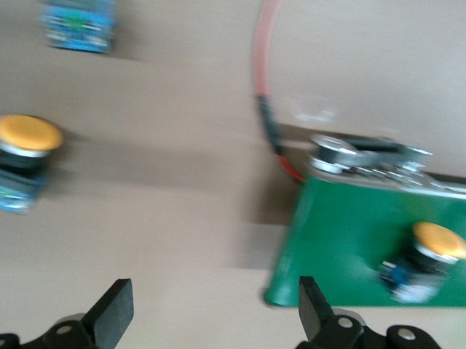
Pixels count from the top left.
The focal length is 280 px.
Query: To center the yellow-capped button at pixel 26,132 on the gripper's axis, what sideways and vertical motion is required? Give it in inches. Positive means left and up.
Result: [5.9, 3.6]
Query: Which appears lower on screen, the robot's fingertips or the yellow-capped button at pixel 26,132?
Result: the robot's fingertips
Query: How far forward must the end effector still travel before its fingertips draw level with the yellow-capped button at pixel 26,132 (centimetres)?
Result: 5.7
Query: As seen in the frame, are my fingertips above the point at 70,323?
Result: yes
